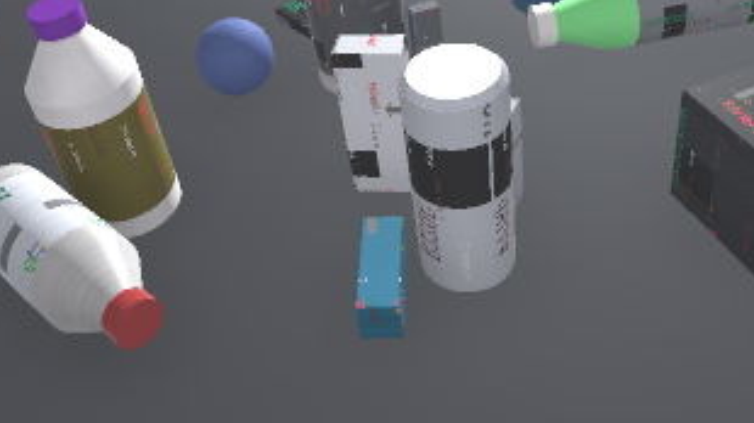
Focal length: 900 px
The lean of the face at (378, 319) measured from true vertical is 2 degrees.
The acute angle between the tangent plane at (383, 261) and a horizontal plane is 0 degrees.
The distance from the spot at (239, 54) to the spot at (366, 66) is 15.4 cm.
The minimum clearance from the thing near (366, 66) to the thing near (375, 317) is 4.5 cm.
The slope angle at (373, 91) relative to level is 90 degrees.
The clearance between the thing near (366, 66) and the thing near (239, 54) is 11.1 cm.
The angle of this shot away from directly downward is 46 degrees.
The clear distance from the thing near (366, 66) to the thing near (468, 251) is 3.8 cm.
